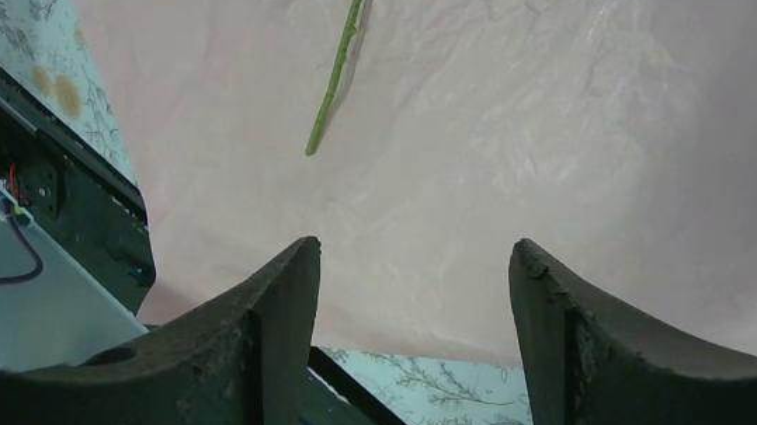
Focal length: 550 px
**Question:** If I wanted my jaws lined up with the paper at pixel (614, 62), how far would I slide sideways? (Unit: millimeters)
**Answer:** 89 mm right

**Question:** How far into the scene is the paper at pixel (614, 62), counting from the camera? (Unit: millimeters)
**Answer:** 242 mm

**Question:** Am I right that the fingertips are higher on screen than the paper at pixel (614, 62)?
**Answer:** no

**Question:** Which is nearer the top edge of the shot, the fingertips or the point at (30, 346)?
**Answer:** the fingertips

